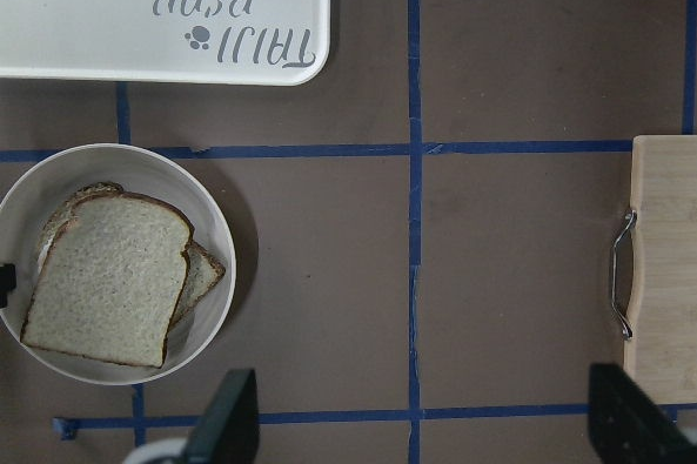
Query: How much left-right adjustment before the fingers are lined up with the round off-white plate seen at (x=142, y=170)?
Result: 20.7 cm to the left
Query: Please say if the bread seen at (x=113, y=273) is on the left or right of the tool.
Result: Left
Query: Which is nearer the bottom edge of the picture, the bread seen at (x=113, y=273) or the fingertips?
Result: The fingertips
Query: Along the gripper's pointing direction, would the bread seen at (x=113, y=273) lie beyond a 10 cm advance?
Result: Yes
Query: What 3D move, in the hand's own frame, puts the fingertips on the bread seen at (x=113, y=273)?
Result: 21.8 cm to the left / 4.2 cm down / 25.9 cm forward
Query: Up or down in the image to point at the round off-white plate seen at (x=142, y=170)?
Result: Up
